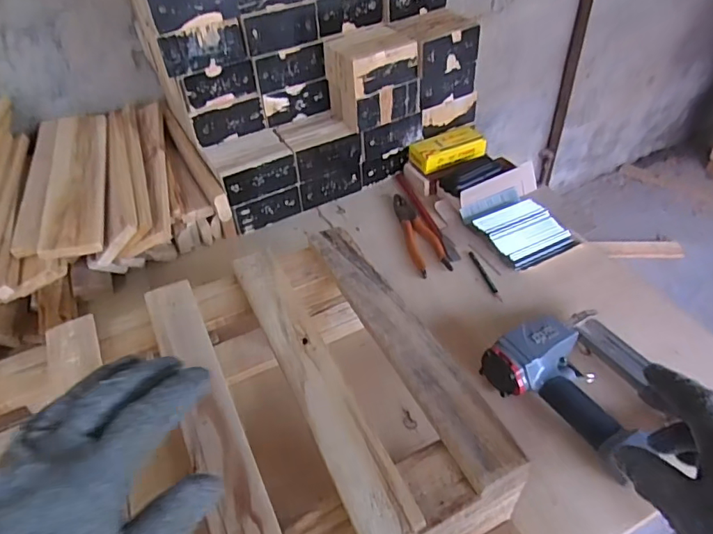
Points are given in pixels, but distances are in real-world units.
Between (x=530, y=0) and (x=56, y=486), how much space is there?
1.387 metres

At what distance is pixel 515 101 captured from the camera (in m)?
1.445

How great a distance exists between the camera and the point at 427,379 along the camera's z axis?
0.475 meters

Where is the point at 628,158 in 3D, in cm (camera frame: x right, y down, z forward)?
(95.5, -38.3, 180.4)

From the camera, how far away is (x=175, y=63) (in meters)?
0.737

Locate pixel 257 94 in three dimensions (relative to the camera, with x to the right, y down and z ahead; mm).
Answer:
(-158, -275, 820)

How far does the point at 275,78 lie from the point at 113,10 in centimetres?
33.7

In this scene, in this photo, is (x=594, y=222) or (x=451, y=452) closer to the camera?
(x=451, y=452)

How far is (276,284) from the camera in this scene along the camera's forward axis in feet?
1.868

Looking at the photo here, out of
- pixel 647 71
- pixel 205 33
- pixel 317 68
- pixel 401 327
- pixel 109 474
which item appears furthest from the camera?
pixel 647 71

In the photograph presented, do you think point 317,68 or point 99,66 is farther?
point 99,66

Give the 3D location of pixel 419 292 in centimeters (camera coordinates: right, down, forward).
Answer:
(9.1, 3.7, 74.6)

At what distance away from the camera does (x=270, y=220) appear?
864mm

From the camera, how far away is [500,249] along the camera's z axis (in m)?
0.765

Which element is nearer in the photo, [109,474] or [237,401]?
[109,474]

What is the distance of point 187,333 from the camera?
53.2 centimetres

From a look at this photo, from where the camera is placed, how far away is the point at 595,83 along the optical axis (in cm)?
153.1

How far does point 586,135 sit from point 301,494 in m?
1.535

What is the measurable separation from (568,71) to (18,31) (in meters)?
1.303

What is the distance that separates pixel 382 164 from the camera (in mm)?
910

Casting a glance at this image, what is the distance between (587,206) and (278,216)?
3.903ft

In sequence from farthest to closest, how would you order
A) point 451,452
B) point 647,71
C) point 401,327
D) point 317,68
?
point 647,71, point 317,68, point 401,327, point 451,452

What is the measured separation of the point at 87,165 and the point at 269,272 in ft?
1.374
